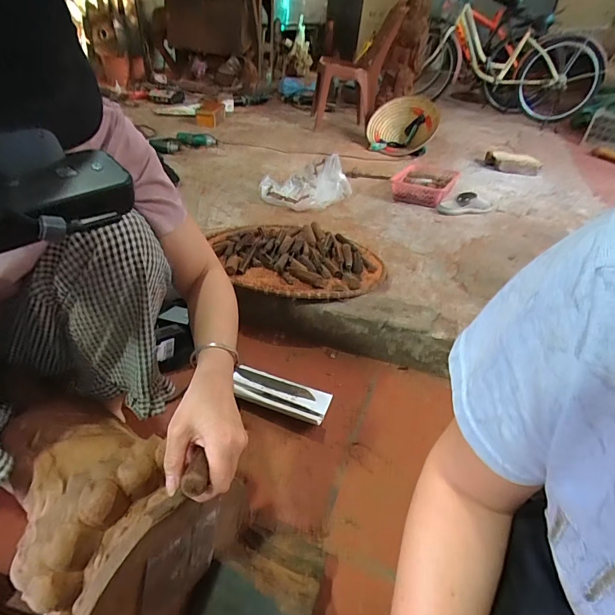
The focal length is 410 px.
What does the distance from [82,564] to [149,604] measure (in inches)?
3.15

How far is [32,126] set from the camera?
255mm

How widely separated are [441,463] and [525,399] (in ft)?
0.529

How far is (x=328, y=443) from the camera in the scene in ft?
2.441

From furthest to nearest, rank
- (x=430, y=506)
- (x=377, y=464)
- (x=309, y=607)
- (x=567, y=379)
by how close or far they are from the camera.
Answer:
(x=377, y=464)
(x=309, y=607)
(x=430, y=506)
(x=567, y=379)

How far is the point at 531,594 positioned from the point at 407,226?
1.297m

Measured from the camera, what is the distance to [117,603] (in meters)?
0.373

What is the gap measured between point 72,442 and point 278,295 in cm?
50.5

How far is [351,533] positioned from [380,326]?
42.4cm

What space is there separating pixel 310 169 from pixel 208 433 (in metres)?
1.358

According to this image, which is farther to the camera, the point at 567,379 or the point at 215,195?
the point at 215,195

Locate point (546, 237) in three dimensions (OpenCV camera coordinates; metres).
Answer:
(0.905, -0.264, 1.546)

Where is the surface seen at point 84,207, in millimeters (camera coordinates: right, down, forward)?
(-138, -62, 252)

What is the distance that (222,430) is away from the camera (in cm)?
41.1

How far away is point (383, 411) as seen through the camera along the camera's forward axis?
2.688 feet

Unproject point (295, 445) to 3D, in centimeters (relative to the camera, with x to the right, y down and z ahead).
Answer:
(-2.1, 24.7, 73.3)

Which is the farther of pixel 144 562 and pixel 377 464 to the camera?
pixel 377 464

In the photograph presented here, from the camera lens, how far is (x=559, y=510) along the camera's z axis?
218 mm

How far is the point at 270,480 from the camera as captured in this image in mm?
671

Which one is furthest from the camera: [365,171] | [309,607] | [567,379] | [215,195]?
[365,171]

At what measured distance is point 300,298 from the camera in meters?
0.902

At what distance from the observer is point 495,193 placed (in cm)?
186.2

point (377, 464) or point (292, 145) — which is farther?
point (292, 145)
